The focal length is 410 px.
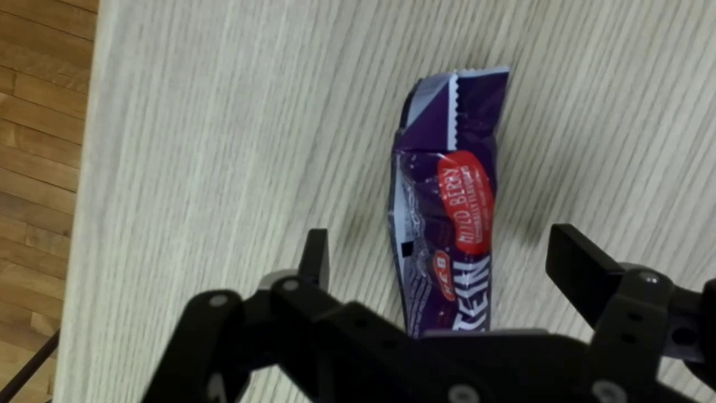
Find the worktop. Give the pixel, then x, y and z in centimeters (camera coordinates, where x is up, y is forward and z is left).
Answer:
[212, 140], at (2.7, 18.0, 6.5)

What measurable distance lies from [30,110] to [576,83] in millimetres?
1214

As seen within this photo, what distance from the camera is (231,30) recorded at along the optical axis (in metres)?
0.17

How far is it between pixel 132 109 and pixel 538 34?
173mm

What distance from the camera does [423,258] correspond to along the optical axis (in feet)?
0.50

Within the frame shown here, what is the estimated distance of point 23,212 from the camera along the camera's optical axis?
104.4 cm

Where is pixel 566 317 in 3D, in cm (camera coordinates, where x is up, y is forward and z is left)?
(-5.2, 18.3, -9.2)

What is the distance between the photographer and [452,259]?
141mm

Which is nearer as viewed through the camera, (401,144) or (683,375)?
(401,144)

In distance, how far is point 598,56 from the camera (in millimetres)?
161

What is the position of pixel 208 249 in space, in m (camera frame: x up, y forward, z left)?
(-0.022, 0.190, 0.071)

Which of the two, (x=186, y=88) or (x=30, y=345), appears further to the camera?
(x=30, y=345)

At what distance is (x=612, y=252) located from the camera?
0.18m

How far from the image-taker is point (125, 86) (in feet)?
0.59

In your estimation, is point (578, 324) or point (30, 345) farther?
point (30, 345)

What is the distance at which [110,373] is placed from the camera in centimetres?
21.0

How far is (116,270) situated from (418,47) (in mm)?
173

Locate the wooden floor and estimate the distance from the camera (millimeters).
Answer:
(39, 168), 1014 millimeters

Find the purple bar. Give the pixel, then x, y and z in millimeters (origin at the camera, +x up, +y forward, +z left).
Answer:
(447, 212), at (-4, 136, -29)

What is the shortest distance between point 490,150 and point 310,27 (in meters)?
0.09
